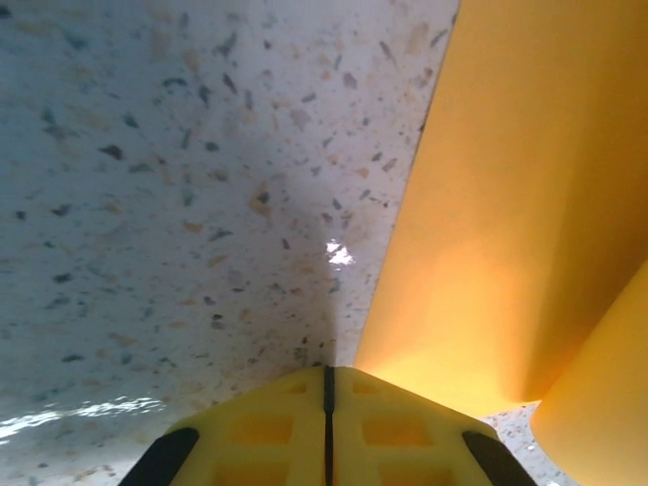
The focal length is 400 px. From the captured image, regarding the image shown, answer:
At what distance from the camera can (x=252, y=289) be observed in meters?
0.074

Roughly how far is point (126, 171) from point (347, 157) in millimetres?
35

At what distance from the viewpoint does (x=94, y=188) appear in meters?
0.056

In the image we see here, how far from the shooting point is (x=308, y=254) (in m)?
0.076

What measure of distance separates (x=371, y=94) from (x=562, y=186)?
60 mm

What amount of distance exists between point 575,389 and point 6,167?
5.76 inches

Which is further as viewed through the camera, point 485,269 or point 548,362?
point 548,362

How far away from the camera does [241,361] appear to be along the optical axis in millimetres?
81

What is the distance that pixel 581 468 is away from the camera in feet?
0.379

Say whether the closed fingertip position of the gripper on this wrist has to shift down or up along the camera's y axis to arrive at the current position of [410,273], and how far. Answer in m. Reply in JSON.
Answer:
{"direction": "up", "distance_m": 0.027}

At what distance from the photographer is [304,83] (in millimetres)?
61

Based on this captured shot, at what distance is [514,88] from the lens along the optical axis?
77 mm

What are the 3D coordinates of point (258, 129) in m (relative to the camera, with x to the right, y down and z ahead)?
(-0.010, -0.018, 0.061)

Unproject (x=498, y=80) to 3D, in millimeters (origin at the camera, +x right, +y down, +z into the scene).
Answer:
(33, -31, 74)

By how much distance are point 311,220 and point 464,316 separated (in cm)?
5.6

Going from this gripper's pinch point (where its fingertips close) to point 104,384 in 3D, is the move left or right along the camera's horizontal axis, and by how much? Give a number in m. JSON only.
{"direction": "left", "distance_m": 0.041}

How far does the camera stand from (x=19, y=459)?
7.1 cm

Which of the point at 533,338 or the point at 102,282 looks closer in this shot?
the point at 102,282

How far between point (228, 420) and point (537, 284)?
9.0 cm

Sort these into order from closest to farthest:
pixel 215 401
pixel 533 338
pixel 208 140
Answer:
pixel 208 140 → pixel 215 401 → pixel 533 338

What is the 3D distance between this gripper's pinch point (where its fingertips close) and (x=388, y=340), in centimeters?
1.8

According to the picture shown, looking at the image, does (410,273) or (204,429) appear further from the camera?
(410,273)

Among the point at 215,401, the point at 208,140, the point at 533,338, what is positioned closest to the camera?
the point at 208,140

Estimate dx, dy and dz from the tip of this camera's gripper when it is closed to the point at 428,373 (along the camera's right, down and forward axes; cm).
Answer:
(2.8, 0.2, 1.7)

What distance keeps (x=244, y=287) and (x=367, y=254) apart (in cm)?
2.6

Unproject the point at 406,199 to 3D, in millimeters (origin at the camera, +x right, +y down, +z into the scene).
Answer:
(16, -8, 79)

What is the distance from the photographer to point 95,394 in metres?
0.071
